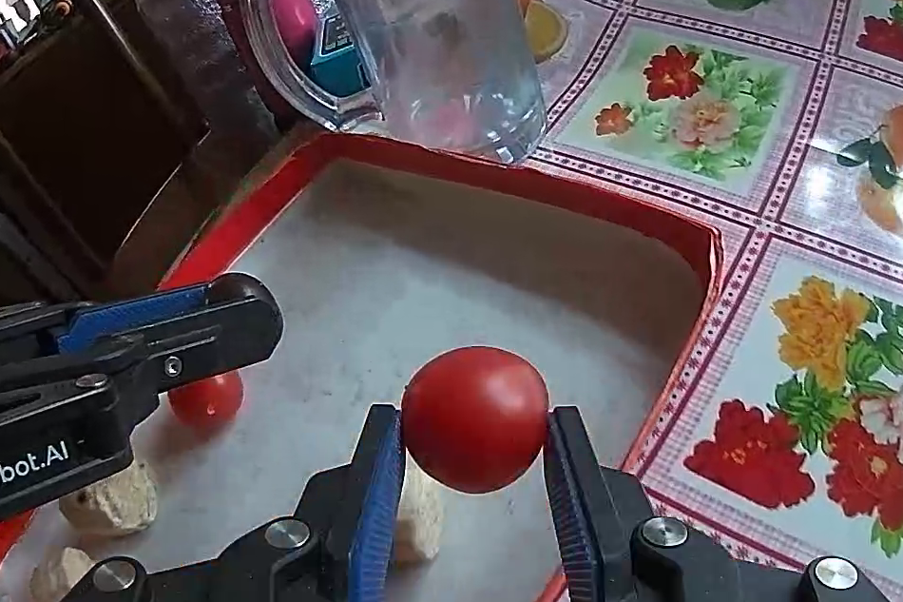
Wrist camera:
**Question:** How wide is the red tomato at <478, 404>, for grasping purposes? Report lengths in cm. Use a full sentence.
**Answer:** From the image, the width of the red tomato at <478, 404> is estimated at 2.9cm.

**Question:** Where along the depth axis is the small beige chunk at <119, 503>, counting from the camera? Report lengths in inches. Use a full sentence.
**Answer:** Relative to the camera, the small beige chunk at <119, 503> sits at a depth of 6.9in.

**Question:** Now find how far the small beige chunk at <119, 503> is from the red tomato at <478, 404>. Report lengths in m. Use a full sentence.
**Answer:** The vector from the red tomato at <478, 404> to the small beige chunk at <119, 503> has a length of 0.158m.

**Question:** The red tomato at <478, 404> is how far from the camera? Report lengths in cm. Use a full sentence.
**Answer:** The depth of the red tomato at <478, 404> is 11.2cm.

